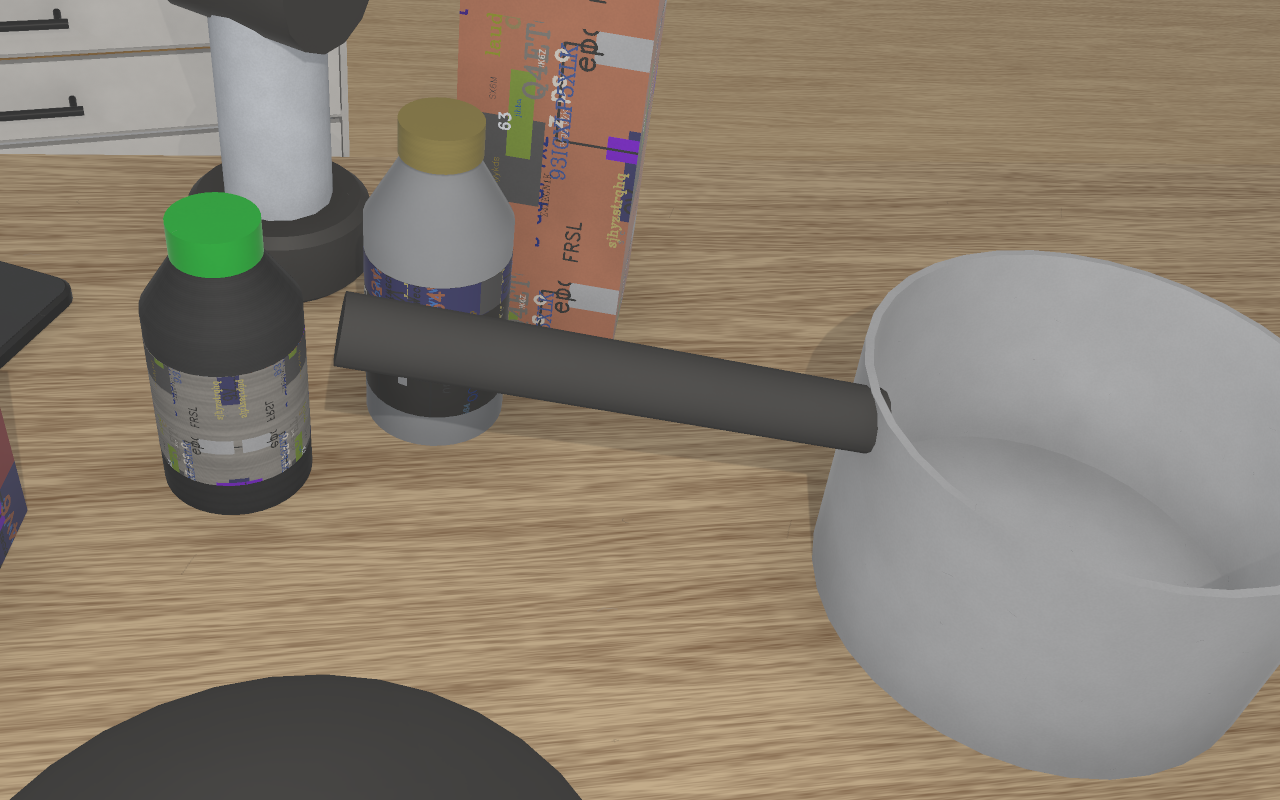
How far is it from the pot at (1031, 431) over to pixel (1198, 400)? [millimetres] A rough figure will do. Just the number.
Answer: 69
how far away is the pot at (1031, 431) from the camera in this shot
[millimetres] A rough figure will do. Just the number.
Answer: 540
Say the depth of the bottle at (226, 360). [millimetres] A rough figure will do. Just the number.
Answer: 420
In this picture, how far from the camera is pixel (1275, 371)? [millimetres] A rough figure will do. Just the number.
Answer: 465
